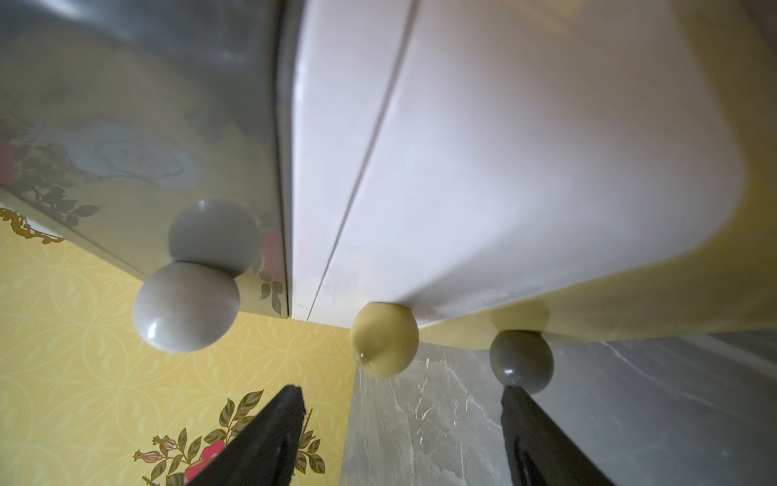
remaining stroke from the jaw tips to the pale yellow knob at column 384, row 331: 0.9 inches
